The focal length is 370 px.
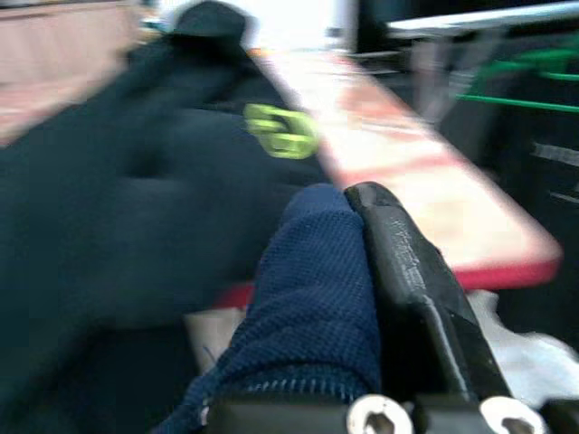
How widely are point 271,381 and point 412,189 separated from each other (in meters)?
0.21

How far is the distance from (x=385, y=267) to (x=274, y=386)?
1.09 inches

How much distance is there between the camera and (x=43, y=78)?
0.96 m

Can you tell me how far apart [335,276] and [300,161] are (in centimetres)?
19.8

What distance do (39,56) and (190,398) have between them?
1.16m

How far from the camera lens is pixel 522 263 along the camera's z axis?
0.622 ft

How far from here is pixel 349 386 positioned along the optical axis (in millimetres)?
62

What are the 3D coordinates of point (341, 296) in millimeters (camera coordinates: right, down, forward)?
(8, 13, 58)

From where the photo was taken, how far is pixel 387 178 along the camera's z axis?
0.868 feet

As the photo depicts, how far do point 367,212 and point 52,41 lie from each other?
3.793ft

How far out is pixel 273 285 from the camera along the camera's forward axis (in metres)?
0.06

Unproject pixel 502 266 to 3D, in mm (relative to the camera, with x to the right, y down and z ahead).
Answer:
(109, 27, 187)

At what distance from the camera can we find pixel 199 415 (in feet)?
0.21

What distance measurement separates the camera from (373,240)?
0.07 metres

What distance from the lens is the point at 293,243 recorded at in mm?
66

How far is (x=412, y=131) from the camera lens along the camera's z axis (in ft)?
1.11

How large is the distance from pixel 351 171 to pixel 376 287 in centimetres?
22.1

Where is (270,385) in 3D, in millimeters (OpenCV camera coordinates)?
(-4, 29, 62)
